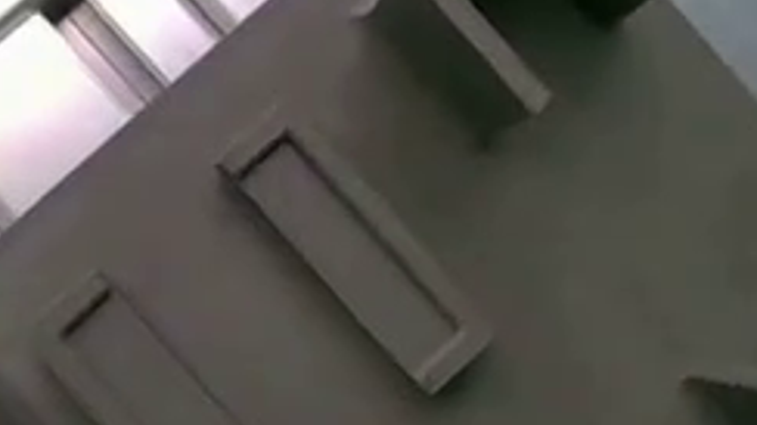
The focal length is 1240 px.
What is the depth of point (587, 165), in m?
0.24
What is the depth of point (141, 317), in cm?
22.6
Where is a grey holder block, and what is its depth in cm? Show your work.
Position in the image: (290, 175)
Endpoints: (256, 135), (465, 365)
Apparent size = √((465 - 256)² + (365 - 135)²) = 311 px
Real size ≈ 5.6 cm
Depth = focal length · real size / apparent size = 1240 · 5.6 / 311 = 22.3 cm
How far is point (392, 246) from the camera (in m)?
0.22
